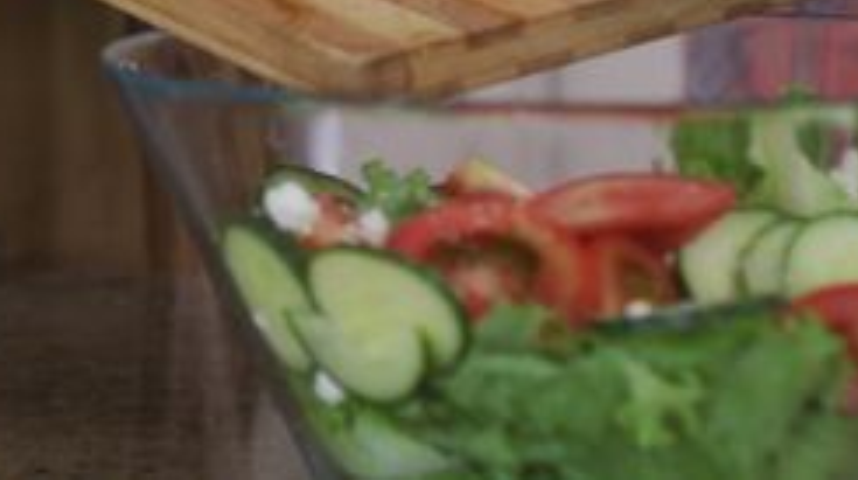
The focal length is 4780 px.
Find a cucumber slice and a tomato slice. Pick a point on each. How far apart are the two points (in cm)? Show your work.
Cucumber slice: pixel (849, 254), depth ≈ 130.5 cm
Tomato slice: pixel (635, 208), depth ≈ 129.8 cm
Difference in the image plane ≈ 6.0 cm
Depth difference = 130.5 - 129.8 = 0.7 cm
Total distance = √(difference in the image plane² + depth difference²) = √(6.0² + 0.7²) = 6.0 cm
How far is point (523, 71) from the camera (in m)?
1.556
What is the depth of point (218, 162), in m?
1.363
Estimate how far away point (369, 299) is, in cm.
130.5
